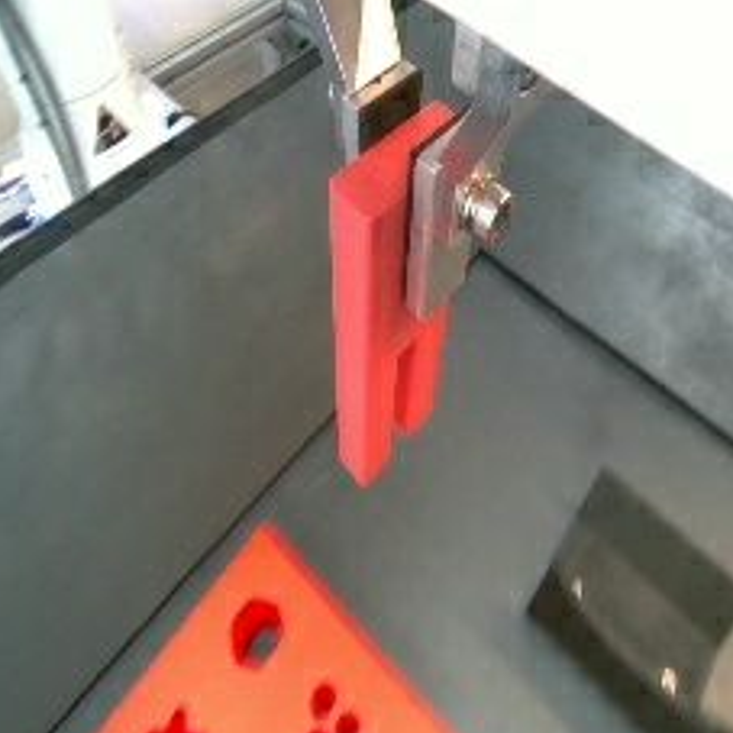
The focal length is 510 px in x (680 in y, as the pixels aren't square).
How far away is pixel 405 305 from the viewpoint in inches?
5.55

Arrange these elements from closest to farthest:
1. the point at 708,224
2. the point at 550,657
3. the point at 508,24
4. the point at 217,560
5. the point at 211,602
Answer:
the point at 508,24
the point at 211,602
the point at 550,657
the point at 217,560
the point at 708,224

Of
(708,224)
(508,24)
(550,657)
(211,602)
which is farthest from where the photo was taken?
(708,224)

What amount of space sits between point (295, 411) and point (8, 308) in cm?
22.0

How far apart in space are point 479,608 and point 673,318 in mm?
282

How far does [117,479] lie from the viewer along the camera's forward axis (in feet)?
1.24

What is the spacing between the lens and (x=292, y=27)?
3.018ft

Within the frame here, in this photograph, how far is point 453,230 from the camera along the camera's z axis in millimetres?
113

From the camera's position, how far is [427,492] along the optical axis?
1.456ft

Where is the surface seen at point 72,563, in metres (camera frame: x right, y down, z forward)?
(-0.211, 0.106, 0.363)

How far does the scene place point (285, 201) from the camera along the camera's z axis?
0.45 m

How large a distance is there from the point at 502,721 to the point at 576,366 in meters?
0.27

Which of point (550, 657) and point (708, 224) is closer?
point (550, 657)

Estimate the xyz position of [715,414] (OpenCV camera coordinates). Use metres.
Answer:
(0.322, 0.033, 0.459)

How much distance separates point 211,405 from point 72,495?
0.359 feet

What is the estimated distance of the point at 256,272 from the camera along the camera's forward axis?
434 mm

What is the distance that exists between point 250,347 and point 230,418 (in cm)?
4.8

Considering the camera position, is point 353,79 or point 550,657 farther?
point 550,657

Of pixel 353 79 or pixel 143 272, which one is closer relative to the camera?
pixel 353 79

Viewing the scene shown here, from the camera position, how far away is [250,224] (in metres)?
0.43

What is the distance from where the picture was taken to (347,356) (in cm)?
15.2

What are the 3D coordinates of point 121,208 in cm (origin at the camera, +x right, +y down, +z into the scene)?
(-18.5, -9.0, 38.0)

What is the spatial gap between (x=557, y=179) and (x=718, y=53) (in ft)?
1.68
